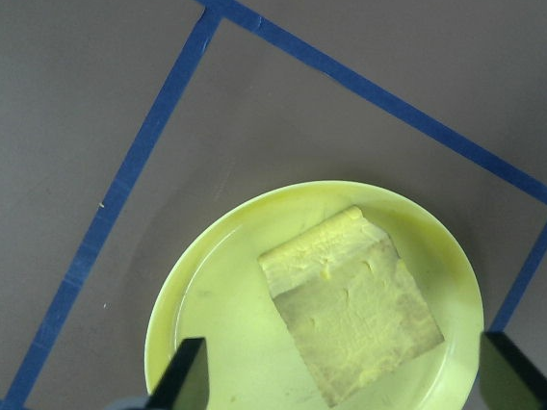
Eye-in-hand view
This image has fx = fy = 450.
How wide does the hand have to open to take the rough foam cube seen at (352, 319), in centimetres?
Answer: 5.8 centimetres
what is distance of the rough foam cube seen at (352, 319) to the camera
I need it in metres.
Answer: 0.194 metres
